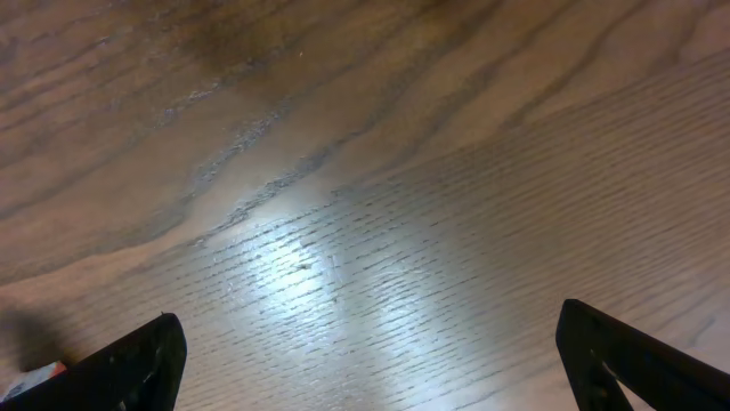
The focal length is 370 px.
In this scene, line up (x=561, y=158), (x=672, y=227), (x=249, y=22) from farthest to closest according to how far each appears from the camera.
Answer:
1. (x=672, y=227)
2. (x=561, y=158)
3. (x=249, y=22)

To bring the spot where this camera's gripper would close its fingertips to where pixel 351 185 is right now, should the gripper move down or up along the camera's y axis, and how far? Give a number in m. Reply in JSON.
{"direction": "up", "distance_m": 0.043}

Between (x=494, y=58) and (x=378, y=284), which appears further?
(x=378, y=284)

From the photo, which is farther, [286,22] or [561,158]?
[561,158]

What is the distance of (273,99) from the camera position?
0.148 metres

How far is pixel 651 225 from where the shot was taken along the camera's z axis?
18.8cm

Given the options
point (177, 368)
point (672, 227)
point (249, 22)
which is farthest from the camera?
point (672, 227)

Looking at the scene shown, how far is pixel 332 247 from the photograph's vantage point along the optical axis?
177 millimetres

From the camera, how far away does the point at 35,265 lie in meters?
0.169

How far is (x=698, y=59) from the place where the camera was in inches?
6.12

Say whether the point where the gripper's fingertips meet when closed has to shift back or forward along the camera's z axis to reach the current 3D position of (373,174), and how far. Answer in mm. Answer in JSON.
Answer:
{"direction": "forward", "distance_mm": 69}

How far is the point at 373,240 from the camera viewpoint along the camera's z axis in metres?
0.178

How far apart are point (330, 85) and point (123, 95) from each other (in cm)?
8.0

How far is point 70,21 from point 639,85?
22.6cm

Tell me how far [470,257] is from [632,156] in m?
0.088

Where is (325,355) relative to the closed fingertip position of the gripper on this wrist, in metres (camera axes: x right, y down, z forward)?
(-0.020, 0.049, 0.110)

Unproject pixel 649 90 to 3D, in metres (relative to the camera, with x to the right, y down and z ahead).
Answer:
(0.125, -0.049, 0.159)

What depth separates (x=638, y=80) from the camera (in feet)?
0.515

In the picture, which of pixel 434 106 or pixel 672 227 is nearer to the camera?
pixel 434 106

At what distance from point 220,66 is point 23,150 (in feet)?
0.289

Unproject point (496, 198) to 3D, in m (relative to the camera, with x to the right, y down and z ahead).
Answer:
(0.064, -0.003, 0.174)

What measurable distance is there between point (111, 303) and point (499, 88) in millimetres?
206

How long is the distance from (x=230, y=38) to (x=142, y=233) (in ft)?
0.313

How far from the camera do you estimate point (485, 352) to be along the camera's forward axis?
214 millimetres

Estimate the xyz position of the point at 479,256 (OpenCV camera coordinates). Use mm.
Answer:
(60, 26, 187)

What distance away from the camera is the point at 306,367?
20.7 centimetres

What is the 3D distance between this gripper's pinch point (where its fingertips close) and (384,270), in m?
0.091
